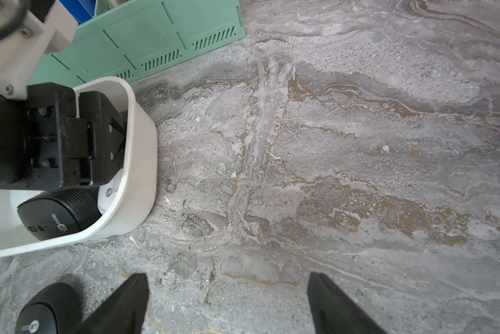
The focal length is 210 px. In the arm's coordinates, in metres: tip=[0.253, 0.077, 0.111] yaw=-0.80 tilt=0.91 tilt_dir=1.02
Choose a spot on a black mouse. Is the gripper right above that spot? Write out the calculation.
Black mouse: pixel (49, 317)
Going straight down, the gripper lands at: (265, 274)
Error right in the image ~ -0.204 m
Error up in the image ~ -0.039 m
Image right, in the arm's axes = (cos(yaw), sin(yaw)) = (cos(-0.80), sin(-0.80)) = (0.697, -0.717)
Image up, in the arm's axes = (-sin(yaw), cos(yaw)) = (0.717, 0.697)
Move = error right * image right + error up * image up = -0.204 * (0.697, -0.717) + (-0.039) * (0.717, 0.697) = (-0.170, 0.119) m
Target = tip + move = (0.253, 0.077) + (-0.170, 0.119) = (0.083, 0.196) m
Distance to move = sqrt((-0.170)**2 + 0.119**2) = 0.208 m
Lined up (within 0.02 m)? 0.208 >= 0.02, so no
